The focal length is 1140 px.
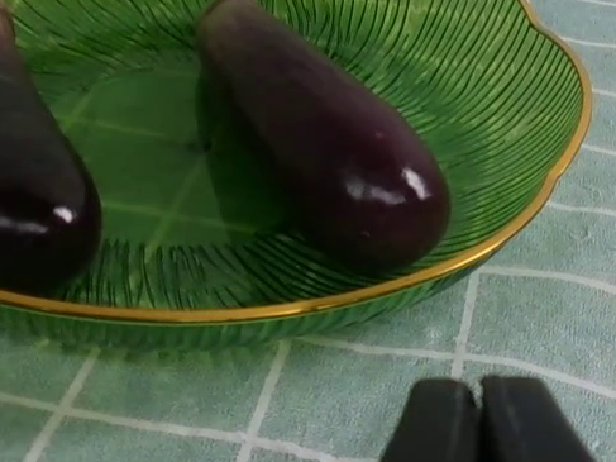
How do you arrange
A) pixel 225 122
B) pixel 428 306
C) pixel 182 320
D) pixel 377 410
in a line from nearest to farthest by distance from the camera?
pixel 182 320, pixel 377 410, pixel 428 306, pixel 225 122

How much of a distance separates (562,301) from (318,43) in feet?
0.52

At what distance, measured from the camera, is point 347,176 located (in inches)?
12.82

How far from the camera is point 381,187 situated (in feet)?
1.06

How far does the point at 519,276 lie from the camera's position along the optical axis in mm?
351

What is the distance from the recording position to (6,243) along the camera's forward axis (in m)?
0.31

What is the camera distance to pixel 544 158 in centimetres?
34.9

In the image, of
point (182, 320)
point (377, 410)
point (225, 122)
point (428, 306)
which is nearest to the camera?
point (182, 320)

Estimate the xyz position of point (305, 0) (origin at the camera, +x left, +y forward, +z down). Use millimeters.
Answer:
(1, 454, -91)

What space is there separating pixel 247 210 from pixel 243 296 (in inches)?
1.67

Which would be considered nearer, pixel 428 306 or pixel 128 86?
pixel 428 306

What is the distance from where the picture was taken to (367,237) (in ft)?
1.07

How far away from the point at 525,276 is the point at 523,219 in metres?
0.04

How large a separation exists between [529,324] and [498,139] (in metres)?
0.08

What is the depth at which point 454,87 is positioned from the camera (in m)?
0.42

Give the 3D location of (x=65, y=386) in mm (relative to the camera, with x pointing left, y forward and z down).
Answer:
(63, 314, 40)

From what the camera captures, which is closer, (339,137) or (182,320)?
(182,320)

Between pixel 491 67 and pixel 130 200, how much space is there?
0.14 metres

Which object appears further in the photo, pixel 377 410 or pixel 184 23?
pixel 184 23

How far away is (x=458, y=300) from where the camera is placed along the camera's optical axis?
0.34 metres

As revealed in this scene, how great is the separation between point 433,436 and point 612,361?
9.38 inches

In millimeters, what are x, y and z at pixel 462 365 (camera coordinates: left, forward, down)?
(-43, 321, 38)

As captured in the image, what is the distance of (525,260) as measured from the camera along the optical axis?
0.36 meters
